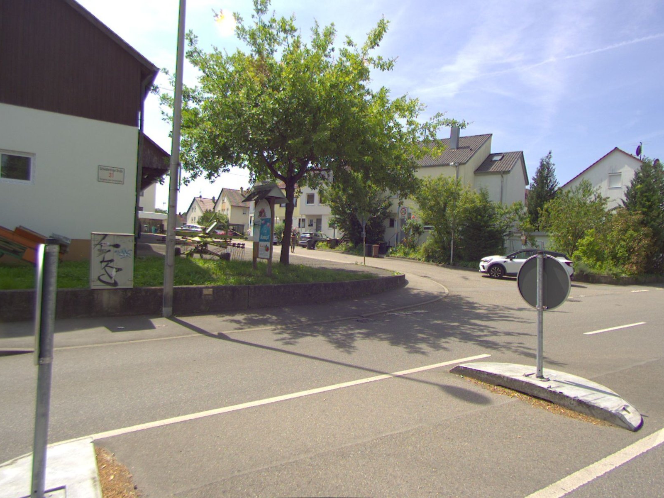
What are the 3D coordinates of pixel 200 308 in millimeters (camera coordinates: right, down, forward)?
(-2802, 1225, 8629)

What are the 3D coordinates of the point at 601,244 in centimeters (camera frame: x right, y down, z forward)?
(1534, -26, 2351)

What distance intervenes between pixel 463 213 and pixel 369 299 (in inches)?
621

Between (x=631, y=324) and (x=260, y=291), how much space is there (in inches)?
318

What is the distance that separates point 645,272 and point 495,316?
19677 mm

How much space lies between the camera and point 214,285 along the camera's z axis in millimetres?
8747

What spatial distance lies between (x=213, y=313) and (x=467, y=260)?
19569mm

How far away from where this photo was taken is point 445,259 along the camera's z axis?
26.1m

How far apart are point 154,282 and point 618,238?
24024 millimetres

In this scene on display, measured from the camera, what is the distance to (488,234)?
23989 mm

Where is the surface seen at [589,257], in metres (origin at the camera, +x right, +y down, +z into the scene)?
(14.19, 0.46, 22.73)

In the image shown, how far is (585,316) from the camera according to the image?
32.6ft

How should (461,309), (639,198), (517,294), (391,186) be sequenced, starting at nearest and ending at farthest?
(517,294), (461,309), (391,186), (639,198)

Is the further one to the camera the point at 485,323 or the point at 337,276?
the point at 337,276

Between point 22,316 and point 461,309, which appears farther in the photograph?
point 461,309

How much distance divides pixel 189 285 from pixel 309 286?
308cm

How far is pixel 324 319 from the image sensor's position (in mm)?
8754

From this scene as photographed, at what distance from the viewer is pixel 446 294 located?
43.6 ft

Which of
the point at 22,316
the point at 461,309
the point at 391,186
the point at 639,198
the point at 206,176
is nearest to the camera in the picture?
the point at 22,316

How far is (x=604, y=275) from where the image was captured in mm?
21411

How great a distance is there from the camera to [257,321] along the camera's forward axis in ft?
26.8

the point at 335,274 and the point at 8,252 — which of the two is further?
the point at 335,274

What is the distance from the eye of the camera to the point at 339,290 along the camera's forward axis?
11.3 metres
